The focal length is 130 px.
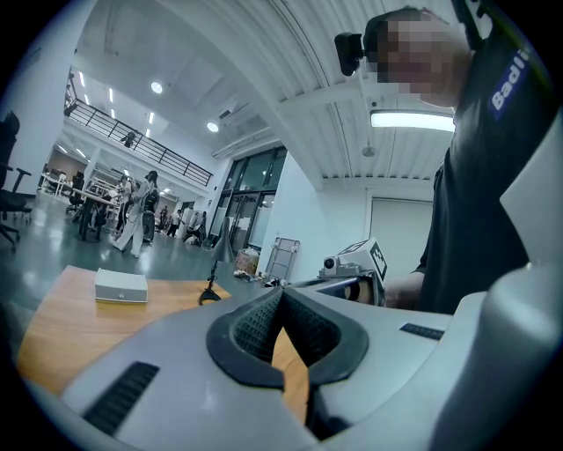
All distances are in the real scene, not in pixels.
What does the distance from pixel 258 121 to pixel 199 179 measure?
138.36 inches

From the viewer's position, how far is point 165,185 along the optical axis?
4.47 meters

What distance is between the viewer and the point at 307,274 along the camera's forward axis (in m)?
2.63

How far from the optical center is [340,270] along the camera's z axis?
193mm

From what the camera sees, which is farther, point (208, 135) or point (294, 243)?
point (208, 135)

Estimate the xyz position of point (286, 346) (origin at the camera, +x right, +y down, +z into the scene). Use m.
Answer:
(0.022, 0.560, 0.477)

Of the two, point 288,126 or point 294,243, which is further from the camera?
point 294,243

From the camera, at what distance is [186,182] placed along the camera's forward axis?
4.77m

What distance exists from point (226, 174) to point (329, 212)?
4.86 metres

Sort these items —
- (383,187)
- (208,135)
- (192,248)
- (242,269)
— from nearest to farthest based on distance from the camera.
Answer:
1. (383,187)
2. (242,269)
3. (192,248)
4. (208,135)

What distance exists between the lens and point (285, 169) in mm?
3700

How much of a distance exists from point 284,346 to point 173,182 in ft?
20.66

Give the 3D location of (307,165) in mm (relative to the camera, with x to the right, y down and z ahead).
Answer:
(477, -1078, 2290)

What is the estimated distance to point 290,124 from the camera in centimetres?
165.6

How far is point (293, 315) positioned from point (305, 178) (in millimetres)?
3502

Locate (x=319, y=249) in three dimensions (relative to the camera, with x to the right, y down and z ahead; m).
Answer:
(0.795, 0.535, 2.662)

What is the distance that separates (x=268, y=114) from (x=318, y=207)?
208.4 centimetres

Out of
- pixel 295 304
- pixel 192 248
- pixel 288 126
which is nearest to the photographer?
pixel 295 304

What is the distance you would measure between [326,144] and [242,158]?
470.7cm

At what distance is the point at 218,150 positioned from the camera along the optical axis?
5.31 m

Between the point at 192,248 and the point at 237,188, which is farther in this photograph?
the point at 237,188

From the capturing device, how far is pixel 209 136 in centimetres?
456.4

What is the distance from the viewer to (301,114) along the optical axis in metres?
1.51
